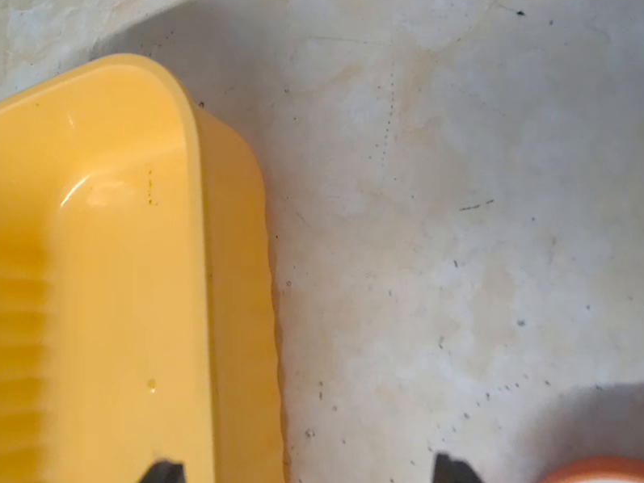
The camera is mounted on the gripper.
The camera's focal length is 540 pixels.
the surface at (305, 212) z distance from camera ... 23.4 centimetres
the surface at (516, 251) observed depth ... 19.9 centimetres
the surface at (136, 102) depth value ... 22.2 centimetres
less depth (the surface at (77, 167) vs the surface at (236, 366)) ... the surface at (236, 366)
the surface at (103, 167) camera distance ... 27.0 centimetres
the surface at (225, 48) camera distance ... 26.3 centimetres
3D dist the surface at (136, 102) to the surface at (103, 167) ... 6.1 centimetres
